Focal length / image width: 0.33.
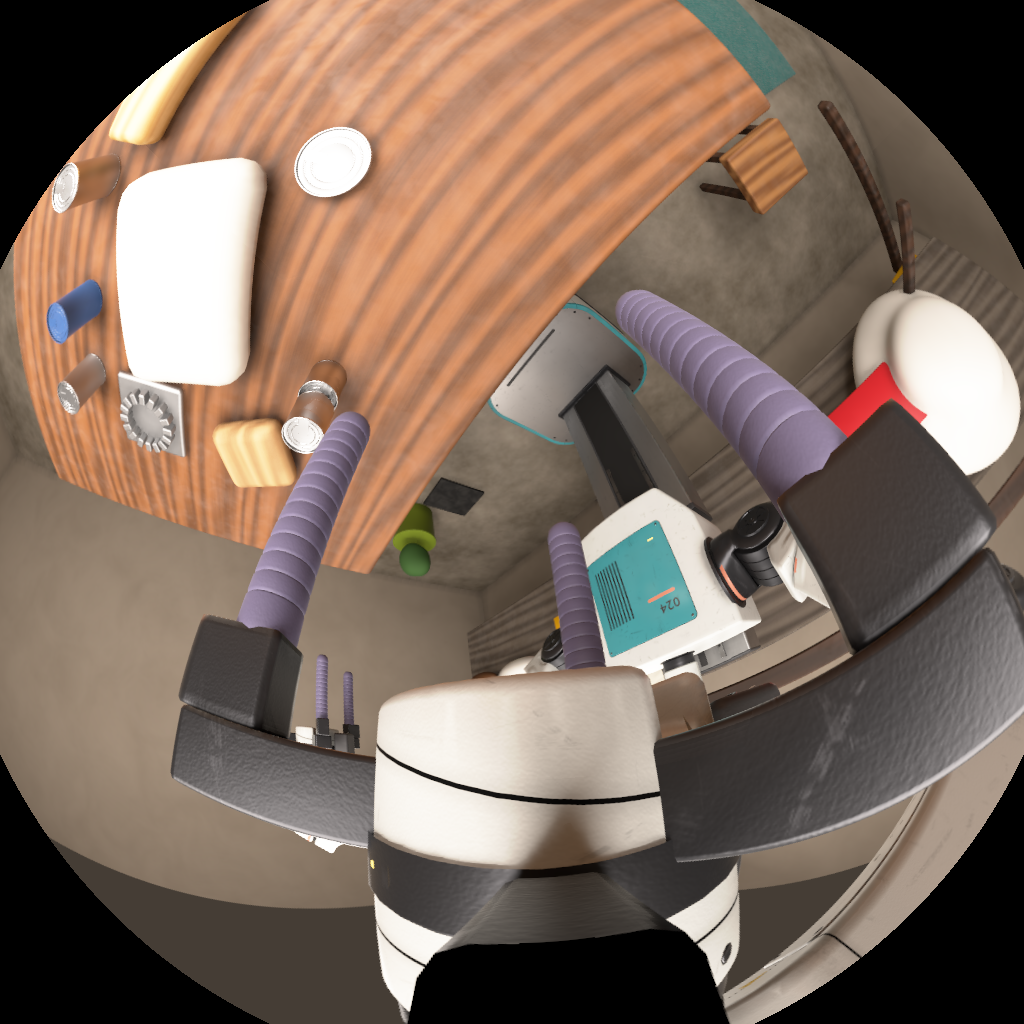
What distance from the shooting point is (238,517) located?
597 mm

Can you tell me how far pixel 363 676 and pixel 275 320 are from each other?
216.6 cm

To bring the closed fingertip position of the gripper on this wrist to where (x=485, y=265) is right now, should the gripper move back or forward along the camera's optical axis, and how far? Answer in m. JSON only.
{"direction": "forward", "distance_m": 0.201}

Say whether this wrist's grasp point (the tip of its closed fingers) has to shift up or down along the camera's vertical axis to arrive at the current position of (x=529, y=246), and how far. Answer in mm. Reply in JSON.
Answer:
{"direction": "up", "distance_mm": 285}

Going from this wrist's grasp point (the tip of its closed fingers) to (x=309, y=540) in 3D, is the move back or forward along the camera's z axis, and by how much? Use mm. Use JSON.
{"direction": "back", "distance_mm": 57}

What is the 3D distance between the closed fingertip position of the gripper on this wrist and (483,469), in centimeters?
163.5

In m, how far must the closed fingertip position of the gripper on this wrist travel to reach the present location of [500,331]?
0.35

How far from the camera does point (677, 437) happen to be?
1.71m

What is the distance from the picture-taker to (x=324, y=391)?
14.78 inches

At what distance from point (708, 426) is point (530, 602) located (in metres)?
1.29

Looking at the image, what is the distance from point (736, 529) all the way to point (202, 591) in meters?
2.57

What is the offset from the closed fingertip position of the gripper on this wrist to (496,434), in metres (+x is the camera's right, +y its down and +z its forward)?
(-0.074, -0.331, 1.445)

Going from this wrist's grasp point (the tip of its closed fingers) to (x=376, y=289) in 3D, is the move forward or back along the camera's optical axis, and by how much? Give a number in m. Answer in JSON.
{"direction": "forward", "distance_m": 0.199}

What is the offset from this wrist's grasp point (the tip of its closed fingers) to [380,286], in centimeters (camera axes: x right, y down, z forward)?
(-16.2, -24.2, 19.7)

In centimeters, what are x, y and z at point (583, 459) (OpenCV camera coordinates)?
(22.7, -16.7, 106.2)

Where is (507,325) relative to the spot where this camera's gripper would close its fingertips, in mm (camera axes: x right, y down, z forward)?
(-7, -215, 273)

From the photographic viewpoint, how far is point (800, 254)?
2.777 ft

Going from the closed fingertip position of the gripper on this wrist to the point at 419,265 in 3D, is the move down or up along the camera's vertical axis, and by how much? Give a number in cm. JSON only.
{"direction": "up", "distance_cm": 26.0}

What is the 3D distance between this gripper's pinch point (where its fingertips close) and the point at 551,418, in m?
1.14

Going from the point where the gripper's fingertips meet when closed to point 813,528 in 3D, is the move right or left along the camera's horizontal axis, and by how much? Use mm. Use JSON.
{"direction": "right", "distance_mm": 35}
